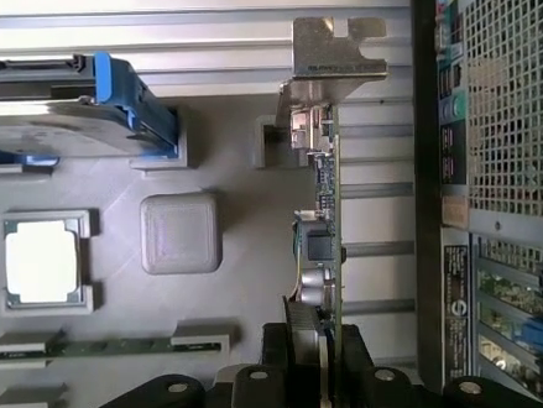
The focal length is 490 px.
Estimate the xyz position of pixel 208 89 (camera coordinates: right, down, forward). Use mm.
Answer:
(-41, -75, 318)

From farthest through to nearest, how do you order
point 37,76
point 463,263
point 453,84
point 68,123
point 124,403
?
1. point 463,263
2. point 453,84
3. point 68,123
4. point 37,76
5. point 124,403

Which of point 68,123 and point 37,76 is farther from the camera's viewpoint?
point 68,123

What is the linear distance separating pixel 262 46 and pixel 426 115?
114 mm

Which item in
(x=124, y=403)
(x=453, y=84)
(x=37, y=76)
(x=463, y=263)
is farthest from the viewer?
(x=463, y=263)

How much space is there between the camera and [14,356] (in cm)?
29.5

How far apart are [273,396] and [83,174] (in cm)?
24.6

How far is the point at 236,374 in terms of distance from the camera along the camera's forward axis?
116mm

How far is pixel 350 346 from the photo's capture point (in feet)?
0.463

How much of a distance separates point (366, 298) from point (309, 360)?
193 mm

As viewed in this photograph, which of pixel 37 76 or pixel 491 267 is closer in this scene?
pixel 37 76

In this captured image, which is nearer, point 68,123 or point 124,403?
point 124,403

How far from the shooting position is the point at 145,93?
19.7 centimetres

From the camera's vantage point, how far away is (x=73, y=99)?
6.50 inches

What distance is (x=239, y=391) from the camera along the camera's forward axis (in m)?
0.106

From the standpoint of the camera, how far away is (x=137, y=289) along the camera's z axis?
1.037ft

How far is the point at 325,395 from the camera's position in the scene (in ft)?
0.459

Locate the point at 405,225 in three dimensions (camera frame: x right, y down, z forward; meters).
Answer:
(0.089, 0.014, 0.327)

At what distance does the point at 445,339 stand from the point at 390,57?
0.614 feet

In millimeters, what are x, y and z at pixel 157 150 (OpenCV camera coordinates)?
(-65, -31, 279)

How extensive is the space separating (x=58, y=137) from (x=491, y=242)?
21.6 centimetres

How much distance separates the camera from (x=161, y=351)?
0.993 feet

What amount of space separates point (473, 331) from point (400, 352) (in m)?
0.050
